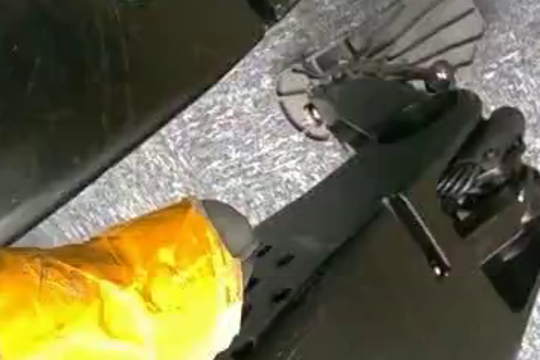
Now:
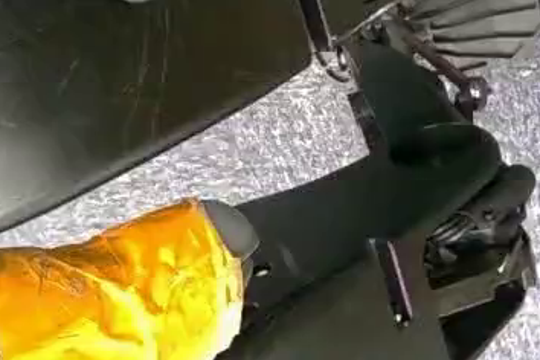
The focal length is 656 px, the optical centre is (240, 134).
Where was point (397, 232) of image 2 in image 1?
[405, 186]
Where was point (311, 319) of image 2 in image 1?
[347, 282]
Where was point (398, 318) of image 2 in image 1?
[438, 270]
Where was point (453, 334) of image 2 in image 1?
[504, 283]
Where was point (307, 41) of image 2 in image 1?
[256, 16]
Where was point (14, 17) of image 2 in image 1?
out of view
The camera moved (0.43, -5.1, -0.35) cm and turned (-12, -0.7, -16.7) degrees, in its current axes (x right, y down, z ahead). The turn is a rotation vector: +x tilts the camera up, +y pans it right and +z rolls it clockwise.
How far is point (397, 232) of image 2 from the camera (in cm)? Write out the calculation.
Match in image 1: (405, 186)
Lens distortion: small
Without the rotation = (405, 186) rotated by (12, 0.7, 16.7) degrees = (411, 97)
Disparity in y = 97 − 232 = -135 px
Pixels from centre = 97 − 134 = -37 px
Depth = (focal length × move down − pixels from centre × move ahead) / disparity = (656 × (-5.1) − (-37) × (-0.35)) / (-135) = (-3345.6 − 12.95) / (-135) = -3358.55 / (-135) = 24.9 cm
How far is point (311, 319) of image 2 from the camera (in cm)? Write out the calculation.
Match in image 1: (347, 282)
Lens distortion: small
Without the rotation = (347, 282) rotated by (12, 0.7, 16.7) degrees = (326, 169)
Disparity in y = 169 − 319 = -150 px
Pixels from centre = 169 − 134 = 35 px
Depth = (focal length × move down − pixels from centre × move ahead) / disparity = (656 × (-5.1) − 35 × (-0.35)) / (-150) = (-3345.6 − (-12.25)) / (-150) = -3333.35 / (-150) = 22.2 cm
